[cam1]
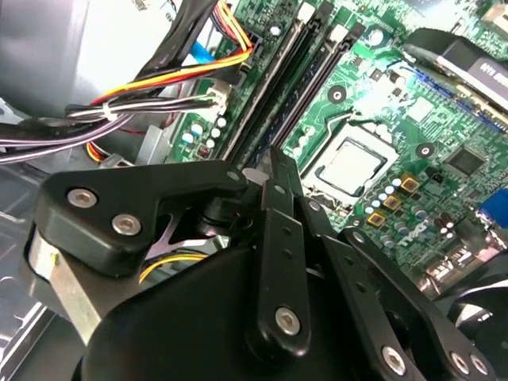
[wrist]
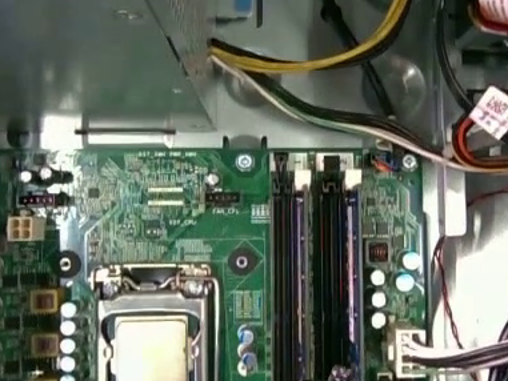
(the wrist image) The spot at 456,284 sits 24 cm from the camera.
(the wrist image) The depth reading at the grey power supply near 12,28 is 11 cm.
